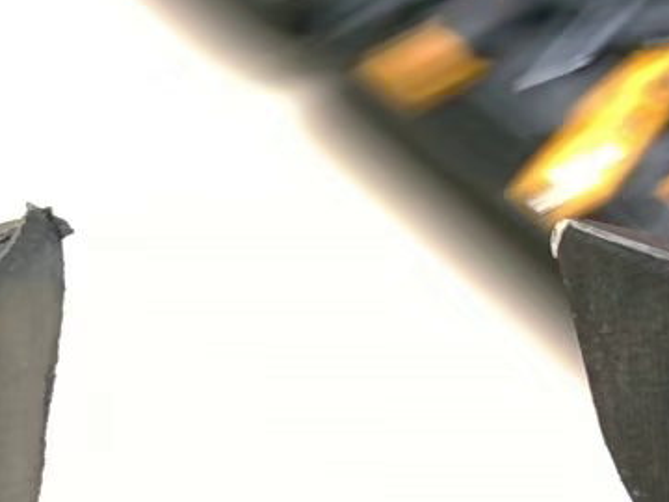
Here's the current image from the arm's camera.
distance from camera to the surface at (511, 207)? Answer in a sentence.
The surface at (511, 207) has a depth from the camera of 0.204 m.

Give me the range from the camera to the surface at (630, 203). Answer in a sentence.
Relative to the camera, the surface at (630, 203) sits at a depth of 0.214 m.

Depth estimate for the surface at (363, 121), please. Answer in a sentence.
The estimated depth of the surface at (363, 121) from the camera is 0.229 m.

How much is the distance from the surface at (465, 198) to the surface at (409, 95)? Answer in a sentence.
distance from the surface at (465, 198) to the surface at (409, 95) is roughly 0.036 m

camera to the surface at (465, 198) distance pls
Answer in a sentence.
The estimated depth of the surface at (465, 198) from the camera is 0.208 m.

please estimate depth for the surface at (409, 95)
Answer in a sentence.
The depth of the surface at (409, 95) is 0.220 m.

